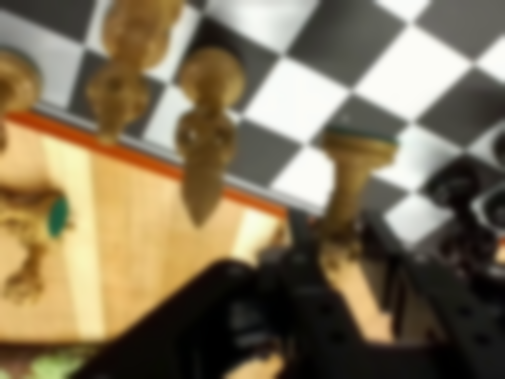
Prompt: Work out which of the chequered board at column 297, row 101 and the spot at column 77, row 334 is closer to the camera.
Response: the chequered board at column 297, row 101

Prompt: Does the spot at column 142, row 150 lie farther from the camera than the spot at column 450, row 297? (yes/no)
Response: yes

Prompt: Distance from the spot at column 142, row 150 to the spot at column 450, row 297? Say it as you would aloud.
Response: eighteen centimetres

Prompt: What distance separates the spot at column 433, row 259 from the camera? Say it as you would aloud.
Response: thirteen centimetres

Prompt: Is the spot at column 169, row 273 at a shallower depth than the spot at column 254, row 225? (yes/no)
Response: no

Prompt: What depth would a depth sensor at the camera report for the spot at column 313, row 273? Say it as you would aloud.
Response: twelve centimetres

